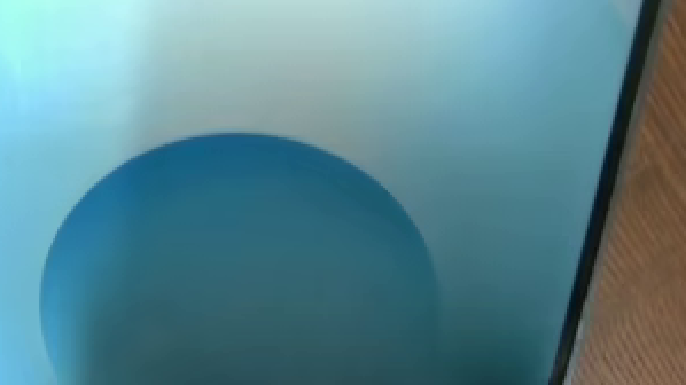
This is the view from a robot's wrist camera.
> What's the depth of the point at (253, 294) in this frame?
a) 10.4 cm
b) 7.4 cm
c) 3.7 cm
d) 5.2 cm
b
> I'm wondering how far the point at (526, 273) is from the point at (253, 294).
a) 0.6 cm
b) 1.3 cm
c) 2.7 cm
c
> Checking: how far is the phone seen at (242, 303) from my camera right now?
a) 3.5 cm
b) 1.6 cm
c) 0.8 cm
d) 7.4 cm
d
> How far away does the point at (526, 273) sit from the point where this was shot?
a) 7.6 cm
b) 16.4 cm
a
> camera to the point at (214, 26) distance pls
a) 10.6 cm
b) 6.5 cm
b
